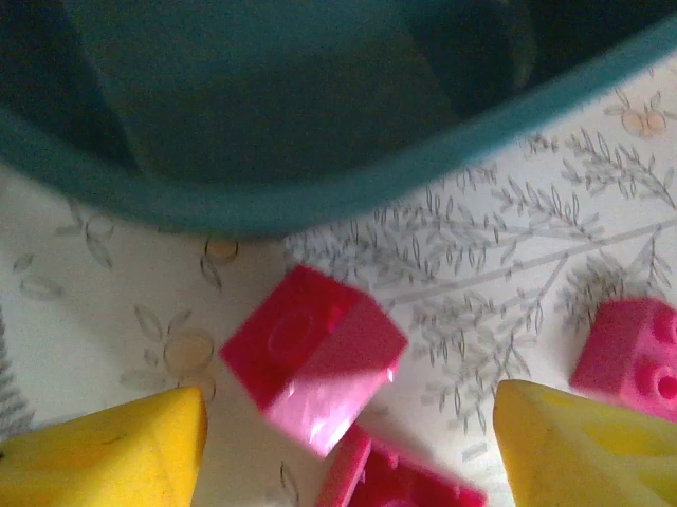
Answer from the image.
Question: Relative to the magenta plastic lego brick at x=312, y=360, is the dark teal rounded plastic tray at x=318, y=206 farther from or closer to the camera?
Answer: closer

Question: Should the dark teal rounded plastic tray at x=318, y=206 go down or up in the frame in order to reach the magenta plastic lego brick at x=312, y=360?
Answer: down

